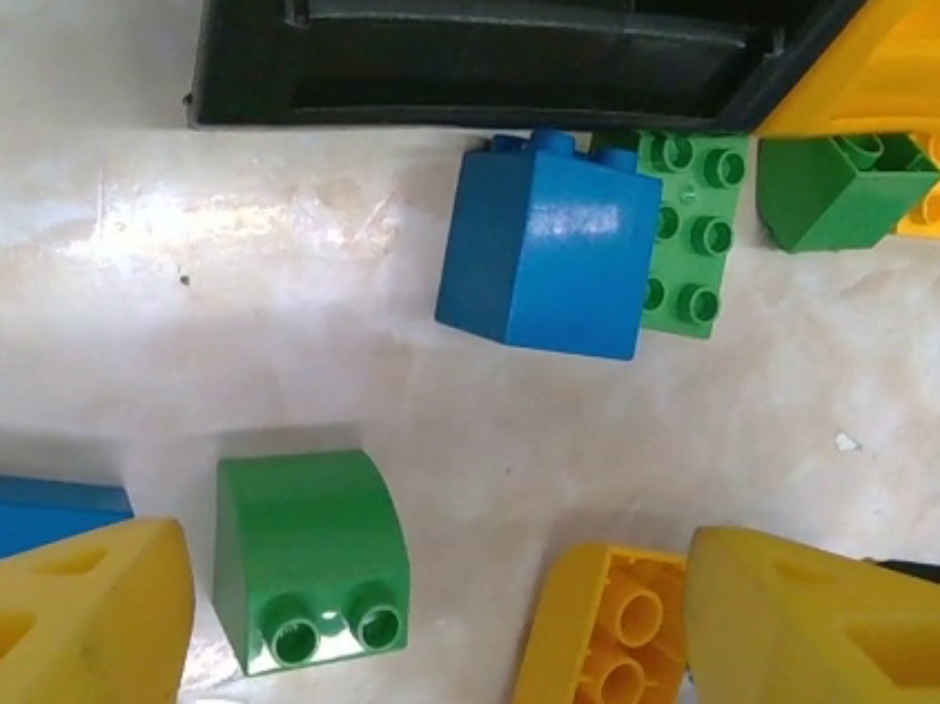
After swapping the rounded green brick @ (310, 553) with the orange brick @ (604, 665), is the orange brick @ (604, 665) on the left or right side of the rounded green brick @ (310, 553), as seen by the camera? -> Left.
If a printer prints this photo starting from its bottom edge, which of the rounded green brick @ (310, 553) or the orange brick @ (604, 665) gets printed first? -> The orange brick.
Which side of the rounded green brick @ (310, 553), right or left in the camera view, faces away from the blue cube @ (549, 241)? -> Left.
